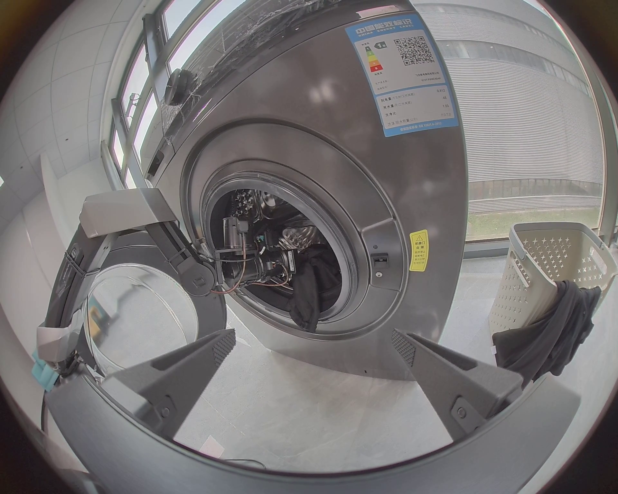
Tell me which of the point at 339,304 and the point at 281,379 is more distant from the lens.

point at 281,379

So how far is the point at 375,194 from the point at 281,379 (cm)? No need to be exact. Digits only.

67

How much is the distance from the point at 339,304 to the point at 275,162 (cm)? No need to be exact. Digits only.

24

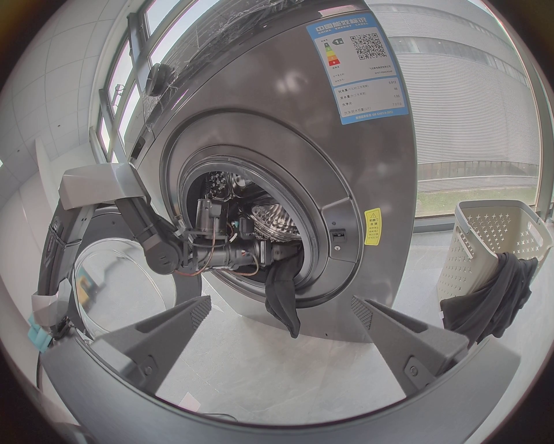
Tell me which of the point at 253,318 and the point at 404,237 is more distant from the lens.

point at 253,318

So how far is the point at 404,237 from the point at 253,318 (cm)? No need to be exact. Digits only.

66

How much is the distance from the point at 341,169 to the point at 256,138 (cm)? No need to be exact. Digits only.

11

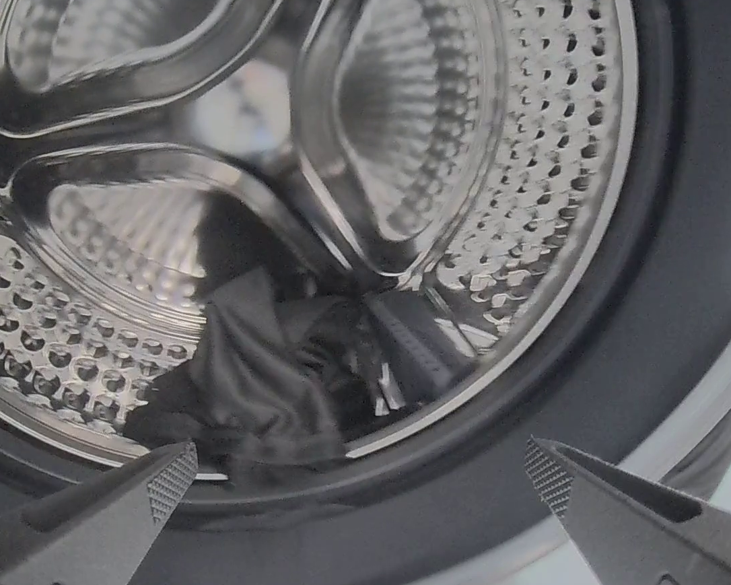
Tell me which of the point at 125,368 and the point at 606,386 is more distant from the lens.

point at 125,368

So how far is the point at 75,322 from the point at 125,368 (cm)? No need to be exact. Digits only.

7

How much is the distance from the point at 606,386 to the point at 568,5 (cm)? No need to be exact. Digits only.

27

